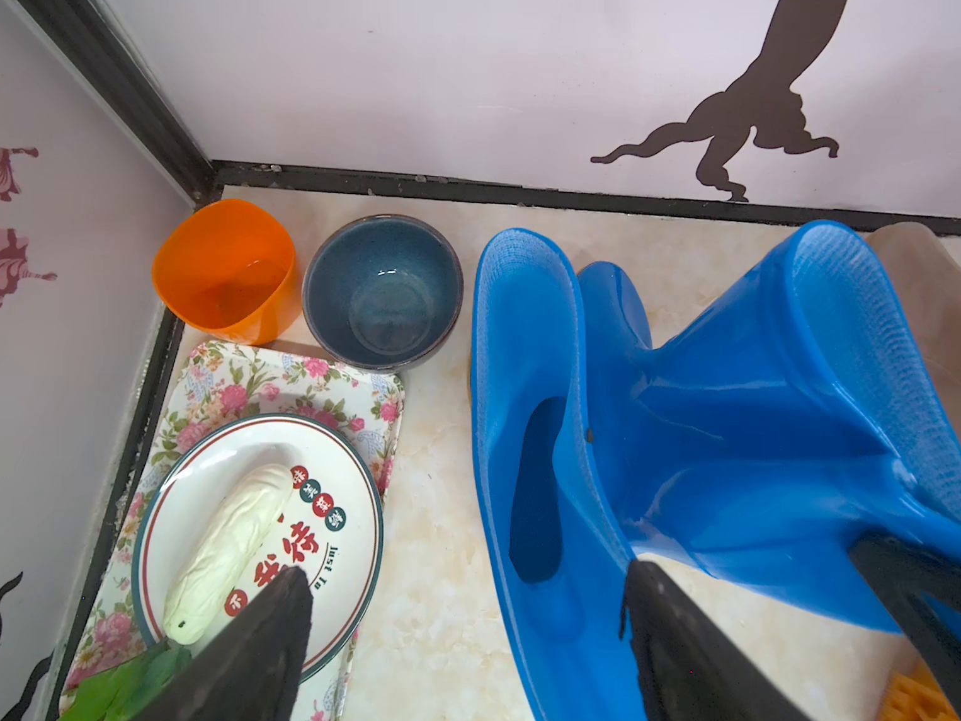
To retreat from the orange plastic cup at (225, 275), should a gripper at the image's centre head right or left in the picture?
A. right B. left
A.
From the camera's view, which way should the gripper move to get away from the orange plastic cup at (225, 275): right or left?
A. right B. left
A.
